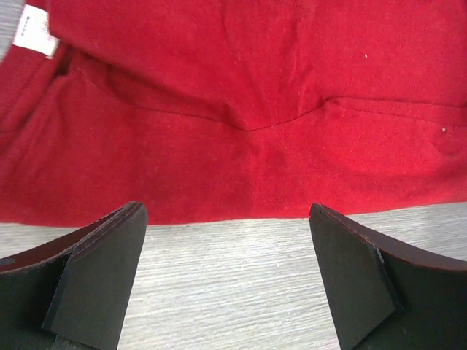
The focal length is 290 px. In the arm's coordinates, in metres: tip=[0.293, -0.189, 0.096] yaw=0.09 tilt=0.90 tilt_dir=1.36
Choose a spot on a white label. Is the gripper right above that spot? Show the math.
White label: pixel (33, 36)
Where the gripper would land: (195, 197)
Gap right in the image ~ -0.099 m
Gap up in the image ~ 0.100 m
Image right, in the arm's axes = (cos(yaw), sin(yaw)) = (cos(0.09), sin(0.09)) = (0.996, 0.090)
Image up, in the arm's axes = (-sin(yaw), cos(yaw)) = (-0.090, 0.996)
Move = gap right * image right + gap up * image up = -0.099 * (0.996, 0.090) + 0.100 * (-0.090, 0.996) = (-0.108, 0.091) m
Target = tip + move = (0.293, -0.189) + (-0.108, 0.091) = (0.185, -0.098) m
Length of the move = sqrt((-0.108)**2 + 0.091**2) = 0.141 m
Lined up (within 0.02 m)? 0.141 >= 0.02, so no
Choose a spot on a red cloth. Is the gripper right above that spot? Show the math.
Red cloth: pixel (208, 109)
Where the gripper would land: (195, 197)
Gap right in the image ~ 0.010 m
Gap up in the image ~ 0.065 m
Image right, in the arm's axes = (cos(yaw), sin(yaw)) = (cos(0.09), sin(0.09)) = (0.996, 0.090)
Image up, in the arm's axes = (-sin(yaw), cos(yaw)) = (-0.090, 0.996)
Move = gap right * image right + gap up * image up = 0.010 * (0.996, 0.090) + 0.065 * (-0.090, 0.996) = (0.004, 0.066) m
Target = tip + move = (0.293, -0.189) + (0.004, 0.066) = (0.297, -0.123) m
Length of the move = sqrt(0.004**2 + 0.066**2) = 0.066 m
Lined up (within 0.02 m)? 0.066 >= 0.02, so no
